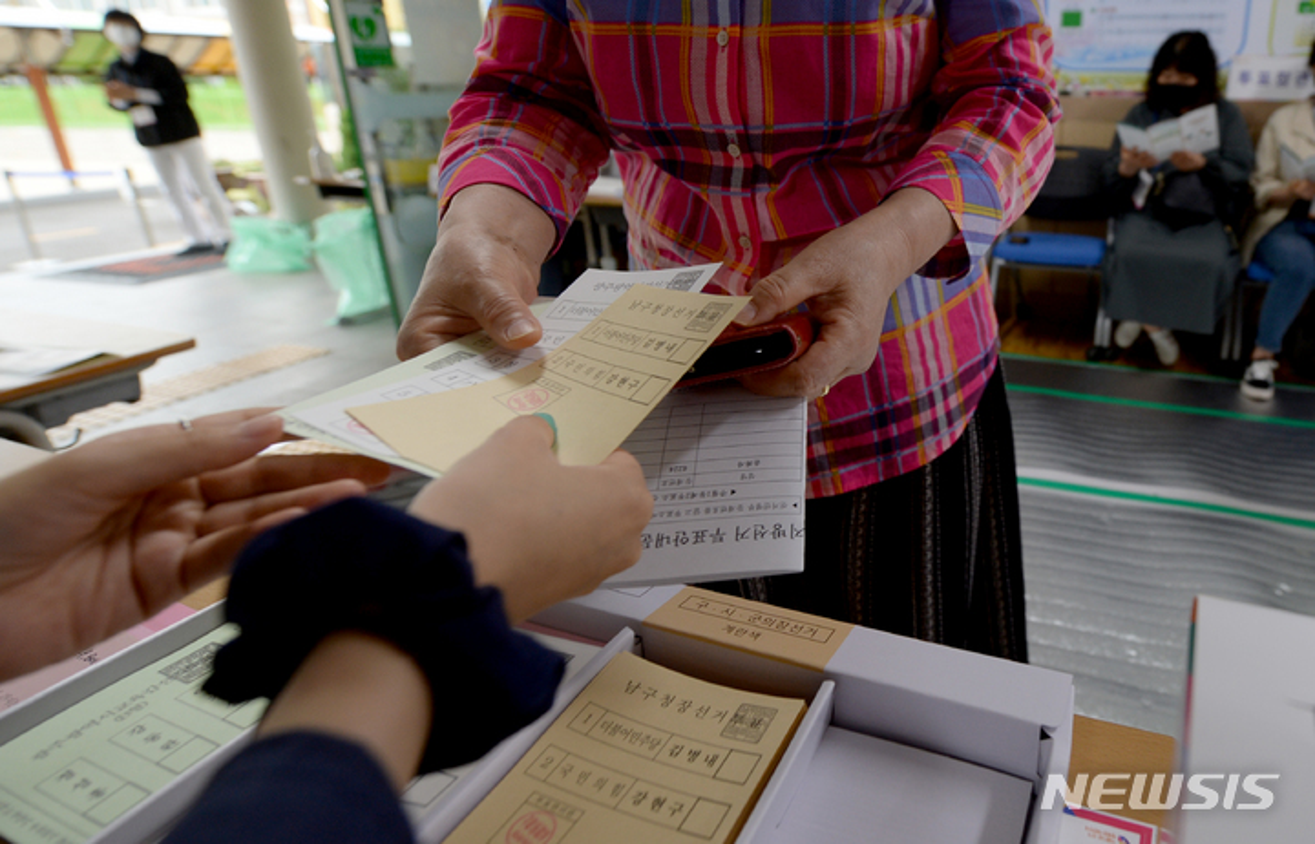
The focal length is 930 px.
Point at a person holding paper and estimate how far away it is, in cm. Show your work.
Position in the image: (1175, 203)
Opposite edges: (1160, 360), (1193, 31)
Apparent span = sqrt((1193 - 1160)^2 + (360 - 31)^2) = 331 px
Physical span: about 115.0 cm
Distance = focal length * physical span / apparent span = 930 * 115.0 / 331 = 323.1 cm
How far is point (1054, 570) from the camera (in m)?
2.114
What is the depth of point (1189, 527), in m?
2.264
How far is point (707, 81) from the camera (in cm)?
83.0
